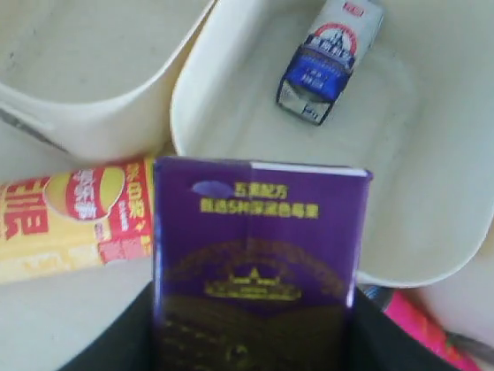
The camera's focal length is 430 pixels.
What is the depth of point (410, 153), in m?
0.370
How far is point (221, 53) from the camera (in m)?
0.278
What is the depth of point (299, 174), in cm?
8.6
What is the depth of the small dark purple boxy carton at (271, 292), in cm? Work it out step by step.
Actual size ≈ 4.2 cm
Edge pixels: (155, 291), (354, 293)
Apparent size = sqrt((354 - 155)^2 + (293 - 291)^2) = 199 px
Depth = focal length * actual size / apparent size = 430 * 4.2 / 199 = 9.1 cm
